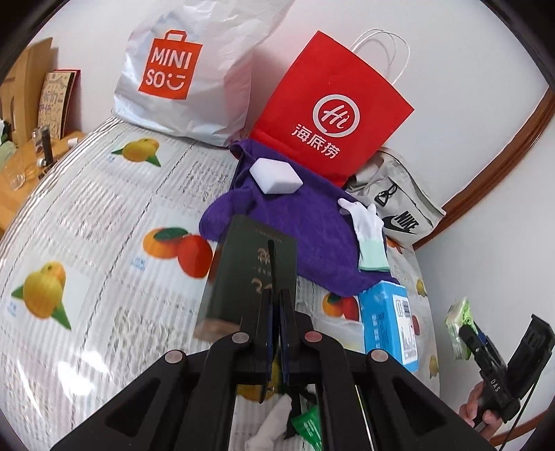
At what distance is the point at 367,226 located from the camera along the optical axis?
0.390m

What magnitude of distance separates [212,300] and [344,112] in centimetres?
35.7

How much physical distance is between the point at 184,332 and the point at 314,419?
16.9 centimetres

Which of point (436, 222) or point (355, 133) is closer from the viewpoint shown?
point (355, 133)

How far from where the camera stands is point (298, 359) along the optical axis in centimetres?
6.6

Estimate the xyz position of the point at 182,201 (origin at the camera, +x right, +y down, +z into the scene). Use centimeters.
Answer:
(-11.9, -5.1, 25.6)

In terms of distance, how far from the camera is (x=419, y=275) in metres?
0.555

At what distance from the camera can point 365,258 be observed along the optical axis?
1.227 ft

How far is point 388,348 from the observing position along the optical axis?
24.6cm

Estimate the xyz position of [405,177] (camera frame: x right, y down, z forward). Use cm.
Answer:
(30.7, -15.0, 41.6)

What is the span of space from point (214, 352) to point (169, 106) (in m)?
0.322

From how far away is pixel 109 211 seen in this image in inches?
7.61

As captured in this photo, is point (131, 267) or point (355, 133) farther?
point (355, 133)

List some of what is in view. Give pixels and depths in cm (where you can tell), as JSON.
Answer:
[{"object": "thin black strap", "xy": [271, 260]}, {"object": "dark green box", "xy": [253, 274], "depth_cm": 18.4}, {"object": "green packet", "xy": [307, 426]}, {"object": "crumpled white tissue", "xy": [270, 426]}, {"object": "white Miniso bag", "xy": [180, 69], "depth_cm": 19.2}]

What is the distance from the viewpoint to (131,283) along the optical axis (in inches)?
6.89

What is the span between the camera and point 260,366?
0.064 metres

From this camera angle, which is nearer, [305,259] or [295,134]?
[305,259]

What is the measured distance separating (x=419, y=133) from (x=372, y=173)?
0.216 meters
